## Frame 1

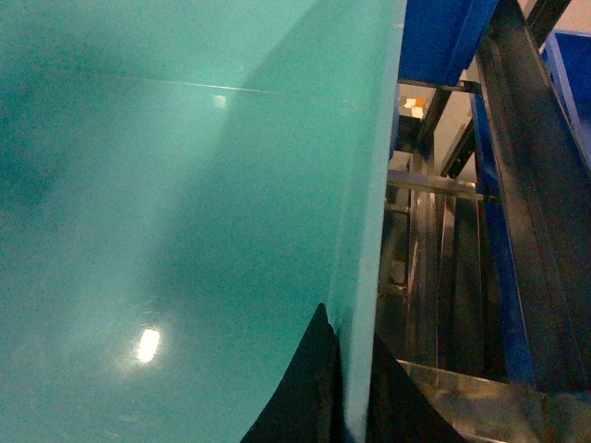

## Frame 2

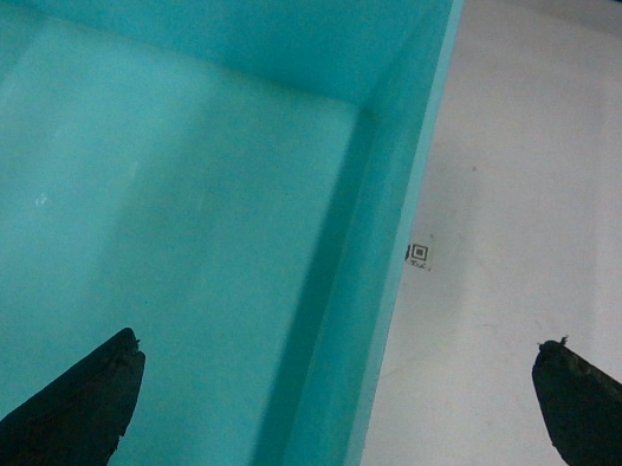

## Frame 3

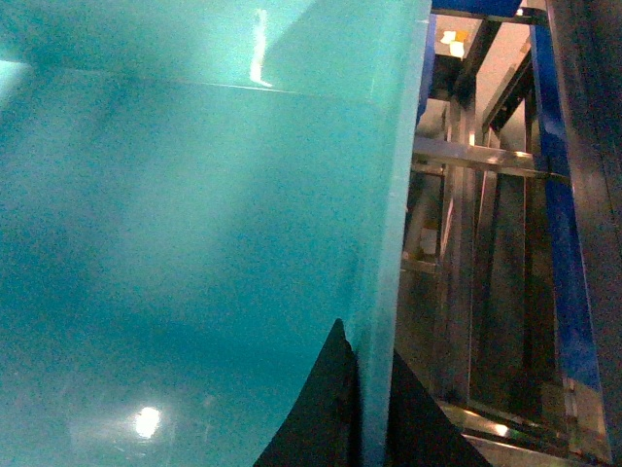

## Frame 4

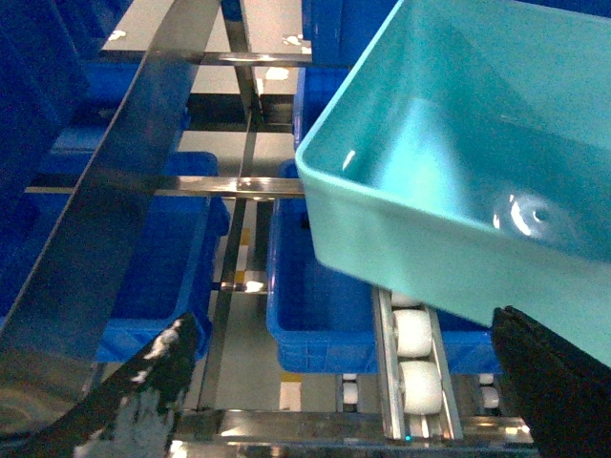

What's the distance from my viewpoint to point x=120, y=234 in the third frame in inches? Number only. 7.6
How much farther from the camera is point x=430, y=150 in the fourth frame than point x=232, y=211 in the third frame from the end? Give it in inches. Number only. 5.0
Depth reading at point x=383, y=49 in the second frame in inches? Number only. 9.4
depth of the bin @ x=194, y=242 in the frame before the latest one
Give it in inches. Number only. 7.4
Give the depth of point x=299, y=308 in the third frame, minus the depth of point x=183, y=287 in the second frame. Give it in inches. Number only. -2.3
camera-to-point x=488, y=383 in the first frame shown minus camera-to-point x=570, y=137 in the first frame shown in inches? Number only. -5.0
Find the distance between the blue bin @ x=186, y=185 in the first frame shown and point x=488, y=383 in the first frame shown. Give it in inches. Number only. 9.2
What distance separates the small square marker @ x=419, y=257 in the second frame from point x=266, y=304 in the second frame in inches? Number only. 3.3
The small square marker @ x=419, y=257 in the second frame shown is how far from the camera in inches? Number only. 10.1
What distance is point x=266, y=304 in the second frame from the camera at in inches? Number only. 9.2
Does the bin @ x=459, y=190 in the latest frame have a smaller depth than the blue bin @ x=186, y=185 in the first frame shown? No
